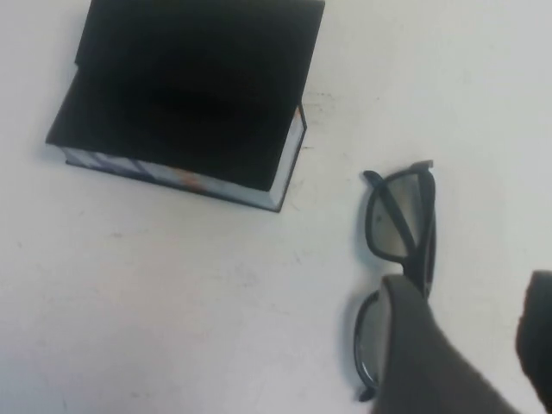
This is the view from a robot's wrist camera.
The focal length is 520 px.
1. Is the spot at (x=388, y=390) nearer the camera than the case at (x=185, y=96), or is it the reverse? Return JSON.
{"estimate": "spot at (x=388, y=390)"}
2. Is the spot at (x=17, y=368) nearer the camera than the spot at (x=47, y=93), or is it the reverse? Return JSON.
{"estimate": "spot at (x=17, y=368)"}
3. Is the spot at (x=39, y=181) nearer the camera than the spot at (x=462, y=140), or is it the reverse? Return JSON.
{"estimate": "spot at (x=462, y=140)"}
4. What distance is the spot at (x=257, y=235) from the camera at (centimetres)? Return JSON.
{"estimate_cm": 35.5}
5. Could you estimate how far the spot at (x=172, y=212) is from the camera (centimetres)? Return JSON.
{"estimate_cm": 37.4}
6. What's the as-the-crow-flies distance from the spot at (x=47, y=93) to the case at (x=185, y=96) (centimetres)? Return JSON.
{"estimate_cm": 15.6}
